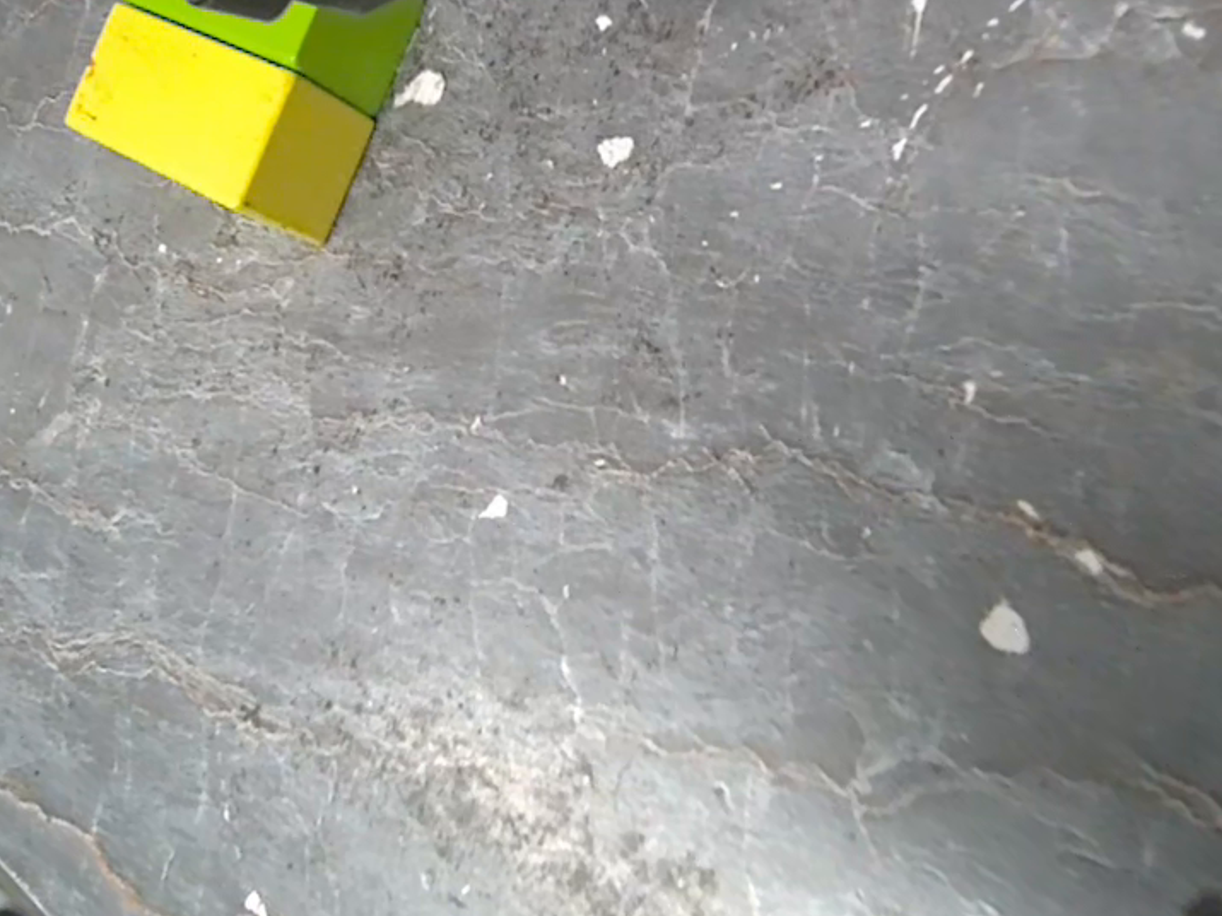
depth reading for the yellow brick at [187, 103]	24.7 cm
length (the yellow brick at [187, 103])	6.4 cm
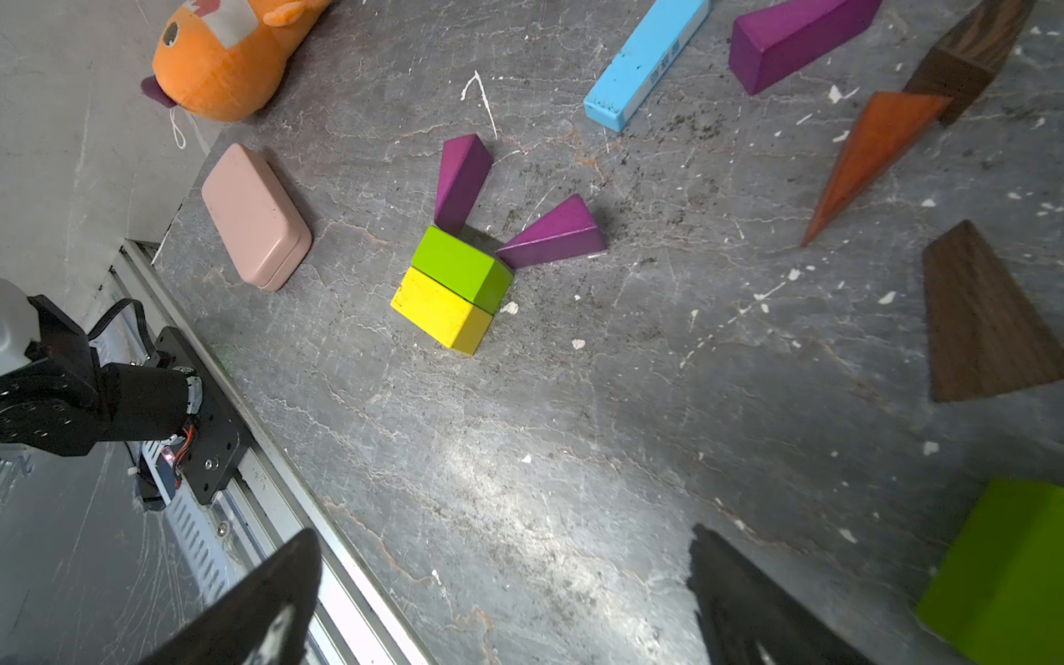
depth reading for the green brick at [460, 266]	23.8 cm
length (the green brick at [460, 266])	6.6 cm
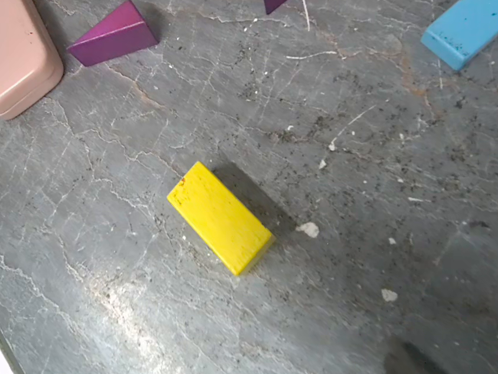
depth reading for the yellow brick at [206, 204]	23.0 cm
